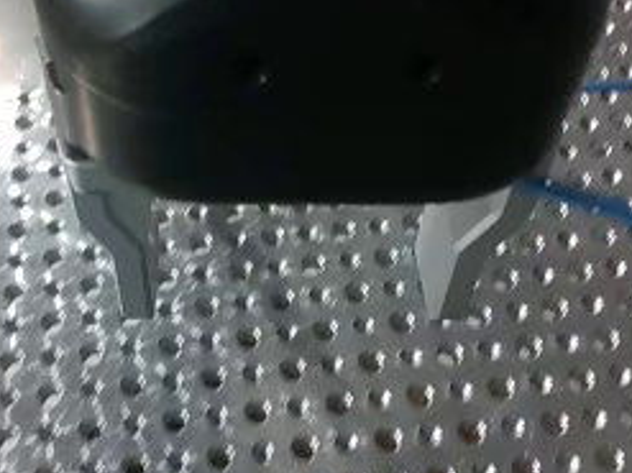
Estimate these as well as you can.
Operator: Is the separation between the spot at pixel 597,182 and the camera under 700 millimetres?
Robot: yes
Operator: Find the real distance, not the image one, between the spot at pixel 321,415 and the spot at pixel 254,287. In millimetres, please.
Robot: approx. 55 millimetres
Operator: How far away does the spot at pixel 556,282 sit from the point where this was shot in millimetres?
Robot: approx. 303 millimetres
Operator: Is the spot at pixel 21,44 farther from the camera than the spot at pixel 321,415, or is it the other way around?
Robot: the spot at pixel 21,44
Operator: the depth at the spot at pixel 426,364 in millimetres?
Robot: approx. 280 millimetres
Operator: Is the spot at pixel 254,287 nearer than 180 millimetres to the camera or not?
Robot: no
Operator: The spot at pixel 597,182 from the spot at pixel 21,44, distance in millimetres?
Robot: approx. 261 millimetres
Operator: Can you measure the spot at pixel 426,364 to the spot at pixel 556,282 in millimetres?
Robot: approx. 63 millimetres
